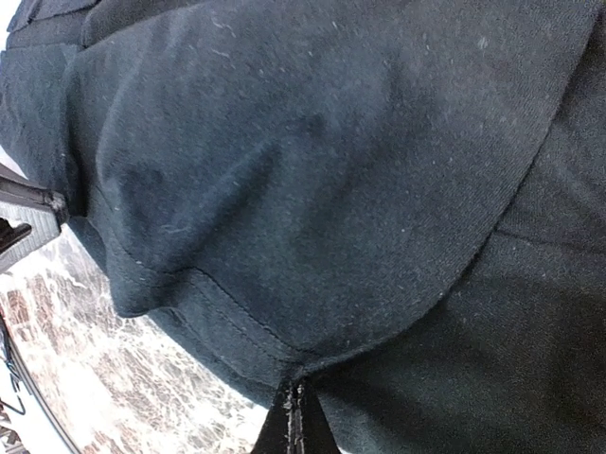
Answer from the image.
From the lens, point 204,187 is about 0.093 m away.
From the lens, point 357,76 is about 0.076 m away.
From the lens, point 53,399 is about 0.262 m away.
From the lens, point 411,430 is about 0.084 m away.
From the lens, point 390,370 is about 0.087 m away.
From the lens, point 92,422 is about 0.210 m away.
